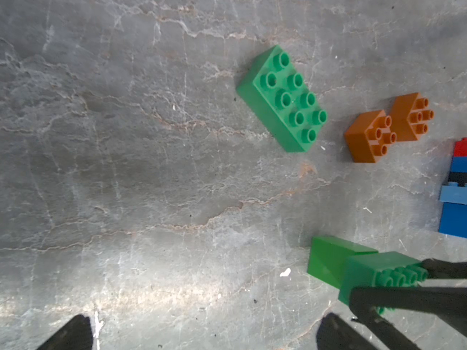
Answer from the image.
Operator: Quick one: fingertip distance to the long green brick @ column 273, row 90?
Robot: 13.3 centimeters
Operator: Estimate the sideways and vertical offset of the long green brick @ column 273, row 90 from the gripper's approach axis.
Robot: right by 4.6 centimeters and up by 7.0 centimeters
